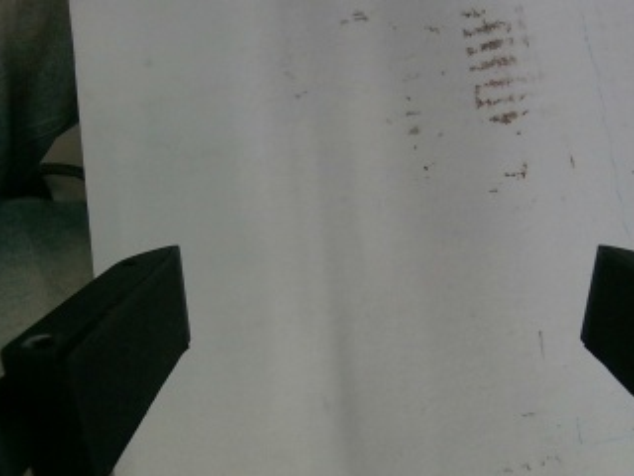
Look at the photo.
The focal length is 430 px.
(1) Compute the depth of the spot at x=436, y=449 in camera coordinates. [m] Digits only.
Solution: 0.227
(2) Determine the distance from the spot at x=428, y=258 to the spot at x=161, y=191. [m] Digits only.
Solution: 0.151
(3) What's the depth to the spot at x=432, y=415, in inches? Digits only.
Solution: 9.0
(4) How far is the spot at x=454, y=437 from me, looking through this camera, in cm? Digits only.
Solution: 22.8
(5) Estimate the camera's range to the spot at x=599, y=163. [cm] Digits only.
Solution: 24.1
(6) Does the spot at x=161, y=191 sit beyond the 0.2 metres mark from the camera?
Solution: Yes.
